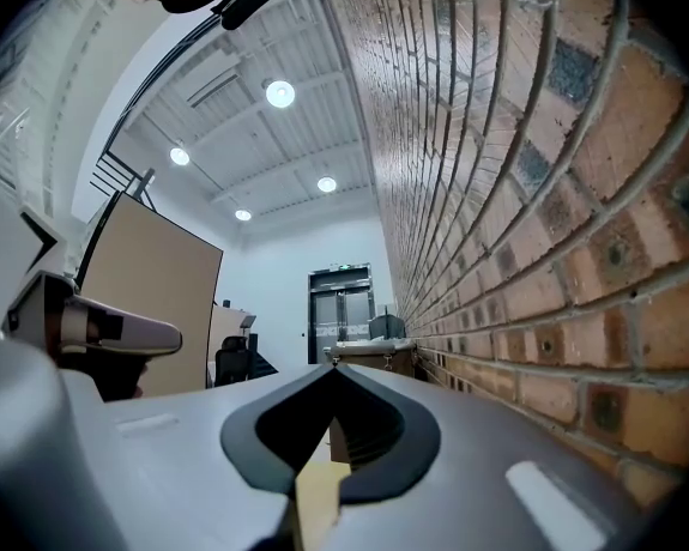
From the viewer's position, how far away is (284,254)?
557.4 cm

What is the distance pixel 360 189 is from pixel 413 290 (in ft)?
18.586

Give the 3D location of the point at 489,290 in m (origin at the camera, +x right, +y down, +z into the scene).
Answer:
(0.246, 0.026, 0.260)

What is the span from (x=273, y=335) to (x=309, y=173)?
4912mm

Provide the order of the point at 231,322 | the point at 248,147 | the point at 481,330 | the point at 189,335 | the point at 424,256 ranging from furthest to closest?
the point at 248,147 > the point at 231,322 > the point at 189,335 > the point at 424,256 > the point at 481,330

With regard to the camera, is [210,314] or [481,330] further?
[210,314]

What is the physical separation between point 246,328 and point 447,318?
3.931 meters

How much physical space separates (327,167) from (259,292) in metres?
4.360

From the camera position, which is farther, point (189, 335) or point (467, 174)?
point (189, 335)

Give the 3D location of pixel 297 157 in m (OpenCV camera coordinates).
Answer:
(-1.299, -3.320, 4.446)

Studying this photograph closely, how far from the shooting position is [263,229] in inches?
242.42

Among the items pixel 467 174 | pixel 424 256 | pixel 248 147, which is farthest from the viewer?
pixel 248 147

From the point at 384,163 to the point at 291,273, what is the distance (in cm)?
437.9

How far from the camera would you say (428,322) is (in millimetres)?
770

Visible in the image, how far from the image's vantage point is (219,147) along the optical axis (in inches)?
141.17

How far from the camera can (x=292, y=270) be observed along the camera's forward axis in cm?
531.5

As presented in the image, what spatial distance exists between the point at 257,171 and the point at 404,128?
5540 mm

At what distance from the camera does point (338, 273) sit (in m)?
5.067

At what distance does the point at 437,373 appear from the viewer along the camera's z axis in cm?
63.1

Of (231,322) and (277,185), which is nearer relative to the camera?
(231,322)

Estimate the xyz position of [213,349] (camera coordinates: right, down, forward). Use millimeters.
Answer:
(-2393, 1365, 2750)

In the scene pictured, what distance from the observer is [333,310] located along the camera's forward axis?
4.715 m

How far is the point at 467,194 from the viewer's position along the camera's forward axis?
28.0 cm
